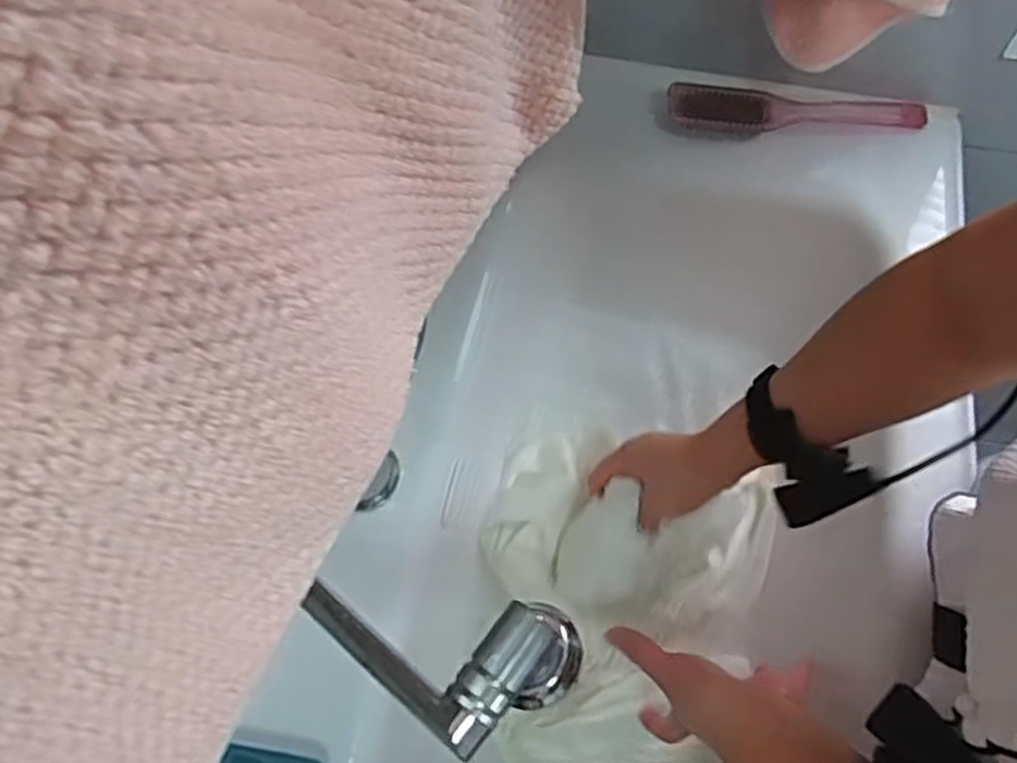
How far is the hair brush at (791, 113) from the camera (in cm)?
69.8
